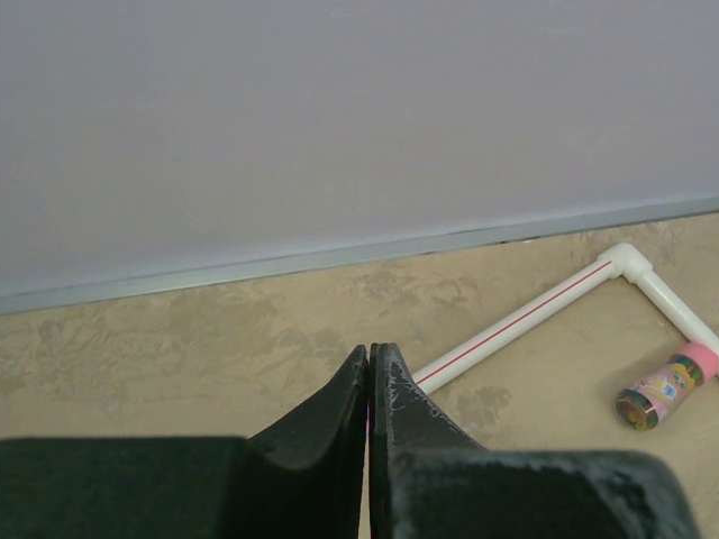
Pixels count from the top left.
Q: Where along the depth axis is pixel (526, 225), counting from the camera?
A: 609mm
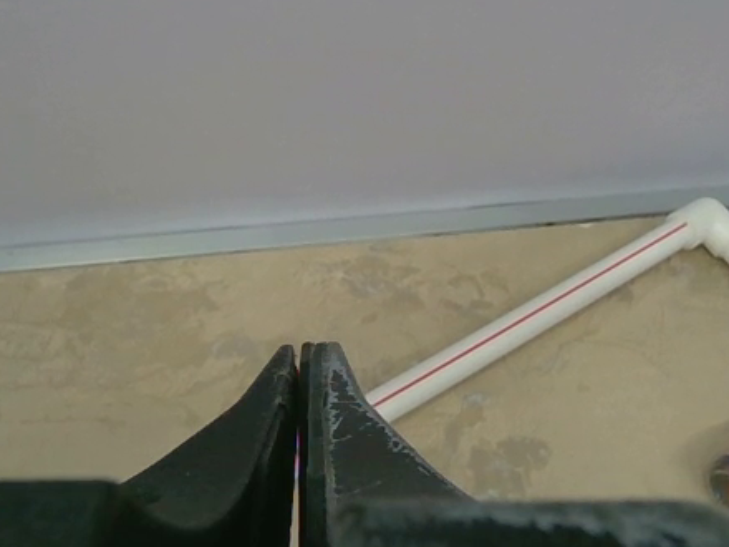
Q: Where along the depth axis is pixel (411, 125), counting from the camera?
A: 515mm
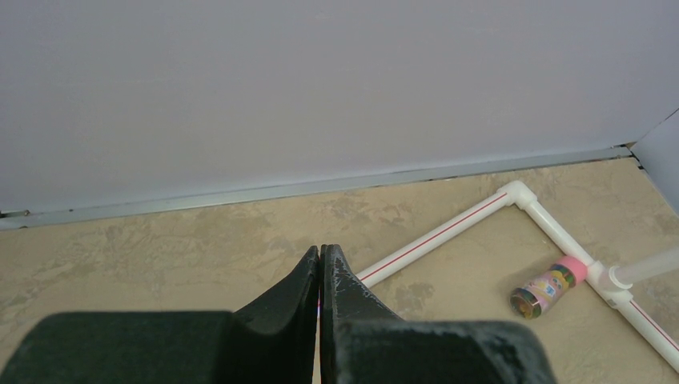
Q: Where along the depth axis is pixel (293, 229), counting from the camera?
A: 525mm
